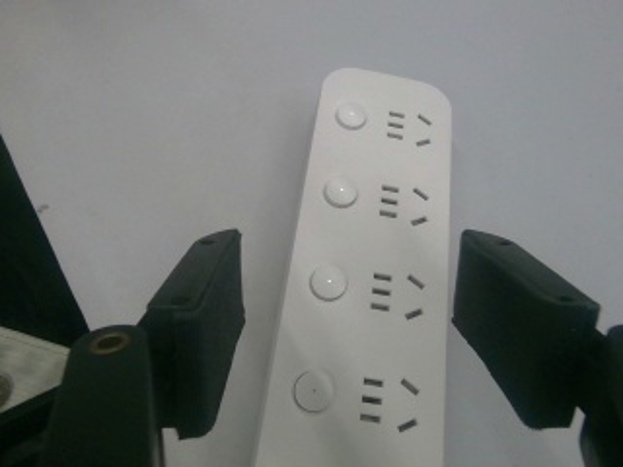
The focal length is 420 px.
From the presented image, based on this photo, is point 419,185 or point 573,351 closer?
point 573,351

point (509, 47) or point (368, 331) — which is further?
point (509, 47)

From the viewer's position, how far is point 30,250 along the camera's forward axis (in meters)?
0.204

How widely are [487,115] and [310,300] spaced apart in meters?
0.173

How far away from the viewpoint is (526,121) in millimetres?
263

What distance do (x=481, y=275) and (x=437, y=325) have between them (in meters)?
0.082

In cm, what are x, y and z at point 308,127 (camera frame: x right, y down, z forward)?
(-0.2, -5.9, 23.7)

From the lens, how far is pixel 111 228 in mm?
199

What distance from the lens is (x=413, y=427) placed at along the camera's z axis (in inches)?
6.11

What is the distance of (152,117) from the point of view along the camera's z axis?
0.739 feet

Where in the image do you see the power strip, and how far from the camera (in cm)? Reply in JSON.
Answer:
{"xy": [368, 283], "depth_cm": 17.4}

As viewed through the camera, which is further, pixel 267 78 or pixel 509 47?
pixel 509 47

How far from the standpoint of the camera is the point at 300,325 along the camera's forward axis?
0.164 m

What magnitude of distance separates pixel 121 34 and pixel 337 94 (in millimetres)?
137

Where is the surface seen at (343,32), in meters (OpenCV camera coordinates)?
(0.020, -0.128, 0.269)

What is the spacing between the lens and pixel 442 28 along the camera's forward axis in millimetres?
284

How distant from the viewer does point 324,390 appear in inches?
6.08

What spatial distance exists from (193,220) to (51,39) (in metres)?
0.139
